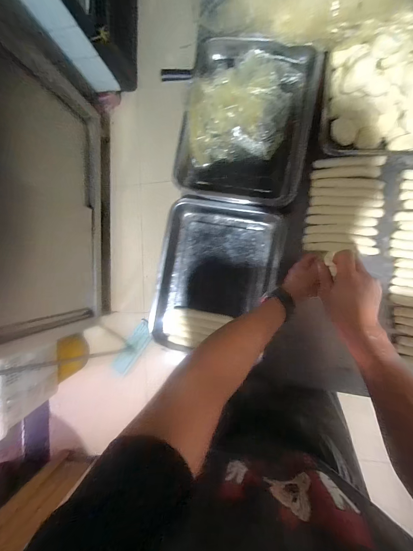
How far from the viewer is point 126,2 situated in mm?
1315

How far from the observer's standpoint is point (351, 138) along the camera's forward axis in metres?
0.557

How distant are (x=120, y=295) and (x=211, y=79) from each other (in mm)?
1196

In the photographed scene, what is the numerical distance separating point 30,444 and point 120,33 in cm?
259.9

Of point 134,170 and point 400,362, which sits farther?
point 134,170

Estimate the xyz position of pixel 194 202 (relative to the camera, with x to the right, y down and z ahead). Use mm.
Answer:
(-31, -183, 610)

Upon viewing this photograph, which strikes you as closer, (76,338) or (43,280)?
(43,280)

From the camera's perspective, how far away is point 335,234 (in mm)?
569

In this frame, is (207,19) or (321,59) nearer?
(321,59)

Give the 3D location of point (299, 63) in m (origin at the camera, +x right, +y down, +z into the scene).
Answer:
(0.216, -0.493, 0.568)

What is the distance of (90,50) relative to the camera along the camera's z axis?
3.707 feet

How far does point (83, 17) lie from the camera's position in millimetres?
1006

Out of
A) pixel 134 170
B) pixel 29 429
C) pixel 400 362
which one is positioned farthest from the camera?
pixel 29 429

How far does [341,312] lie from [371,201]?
31.3cm

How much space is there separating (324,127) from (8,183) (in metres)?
1.104

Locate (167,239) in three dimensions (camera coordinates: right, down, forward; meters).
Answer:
(-0.100, -0.093, 0.622)

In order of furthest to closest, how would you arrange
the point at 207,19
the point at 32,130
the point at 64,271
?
the point at 64,271 → the point at 32,130 → the point at 207,19

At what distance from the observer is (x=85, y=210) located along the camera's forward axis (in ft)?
4.165

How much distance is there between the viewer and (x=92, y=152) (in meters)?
1.301

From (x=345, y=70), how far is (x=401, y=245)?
0.409 m

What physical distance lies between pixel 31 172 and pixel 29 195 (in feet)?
0.314

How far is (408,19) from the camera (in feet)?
1.522

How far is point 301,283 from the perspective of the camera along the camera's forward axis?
1.627 ft
